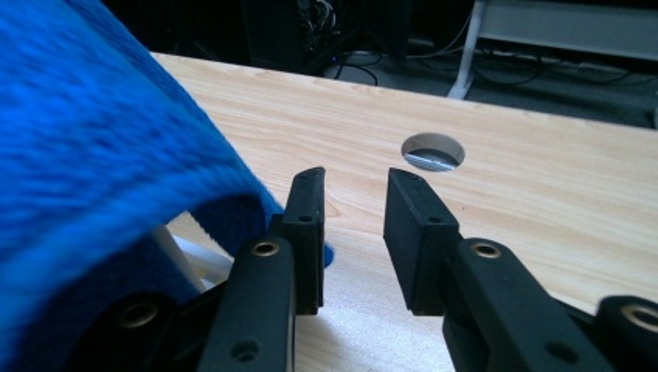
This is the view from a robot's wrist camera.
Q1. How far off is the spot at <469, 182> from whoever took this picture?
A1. Approximately 9.7 inches.

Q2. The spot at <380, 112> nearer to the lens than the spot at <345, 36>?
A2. Yep.

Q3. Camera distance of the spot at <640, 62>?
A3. Depth: 56.3 inches.

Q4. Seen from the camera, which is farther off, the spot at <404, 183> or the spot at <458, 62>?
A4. The spot at <458, 62>, I'd say.

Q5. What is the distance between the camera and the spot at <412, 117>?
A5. Depth: 12.2 inches.

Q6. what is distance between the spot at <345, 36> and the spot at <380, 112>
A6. Roughly 62.4 inches.

